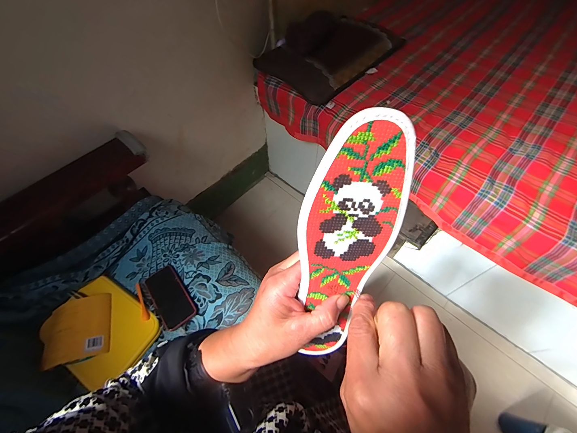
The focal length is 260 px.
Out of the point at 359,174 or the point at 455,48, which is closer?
the point at 359,174

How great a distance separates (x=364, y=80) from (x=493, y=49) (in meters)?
0.59

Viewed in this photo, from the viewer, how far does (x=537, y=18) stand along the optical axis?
1212mm

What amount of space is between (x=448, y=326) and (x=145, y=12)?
4.497 feet

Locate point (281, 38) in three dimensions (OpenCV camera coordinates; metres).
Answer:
(-0.026, -0.653, 0.959)

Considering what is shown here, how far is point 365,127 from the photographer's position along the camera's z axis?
15.0 cm

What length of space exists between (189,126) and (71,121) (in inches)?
12.28

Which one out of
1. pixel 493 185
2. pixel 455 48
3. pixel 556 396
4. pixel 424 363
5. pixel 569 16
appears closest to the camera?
pixel 424 363

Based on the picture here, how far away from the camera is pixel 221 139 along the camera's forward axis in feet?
3.37

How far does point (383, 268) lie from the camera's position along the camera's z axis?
1.15m

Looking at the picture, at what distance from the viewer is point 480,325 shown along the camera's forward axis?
99.9 cm

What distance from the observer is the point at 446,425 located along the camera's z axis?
0.15 metres

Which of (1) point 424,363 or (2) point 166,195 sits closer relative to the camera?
(1) point 424,363

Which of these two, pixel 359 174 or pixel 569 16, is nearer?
pixel 359 174

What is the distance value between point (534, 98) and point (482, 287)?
667 millimetres

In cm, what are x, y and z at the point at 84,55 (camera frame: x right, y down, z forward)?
(-43.0, -33.9, 55.1)

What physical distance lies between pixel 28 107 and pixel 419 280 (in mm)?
1326

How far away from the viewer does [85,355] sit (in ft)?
1.92

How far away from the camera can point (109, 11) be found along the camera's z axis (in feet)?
1.74

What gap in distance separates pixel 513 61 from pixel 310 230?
1330mm

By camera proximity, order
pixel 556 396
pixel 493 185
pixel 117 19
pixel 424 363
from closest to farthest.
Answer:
pixel 424 363 < pixel 117 19 < pixel 493 185 < pixel 556 396

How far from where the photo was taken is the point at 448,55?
3.433 feet

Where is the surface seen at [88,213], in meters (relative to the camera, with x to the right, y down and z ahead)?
(-0.551, -0.008, 0.719)
